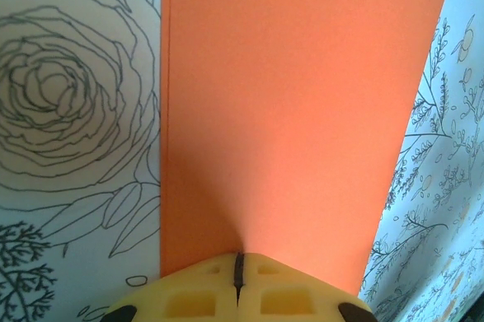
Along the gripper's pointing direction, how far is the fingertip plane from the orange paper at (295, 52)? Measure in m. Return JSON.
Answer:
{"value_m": 0.012}
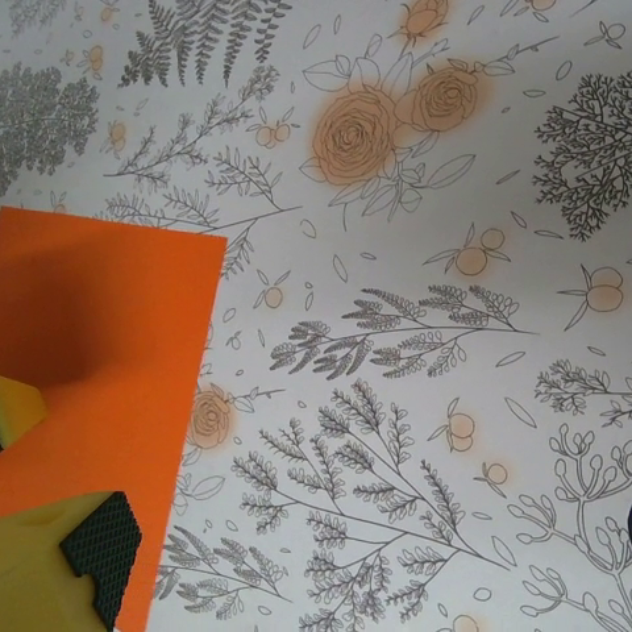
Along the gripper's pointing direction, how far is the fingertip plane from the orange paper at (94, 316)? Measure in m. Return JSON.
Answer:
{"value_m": 0.157}
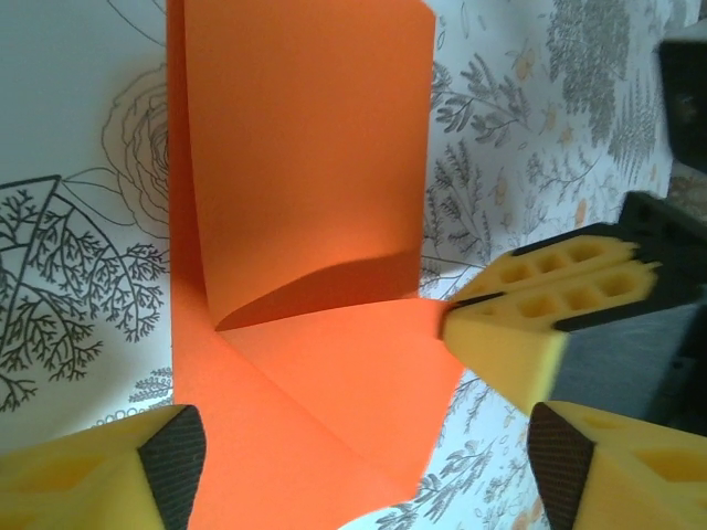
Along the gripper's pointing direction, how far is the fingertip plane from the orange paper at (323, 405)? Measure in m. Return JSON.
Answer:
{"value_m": 0.043}
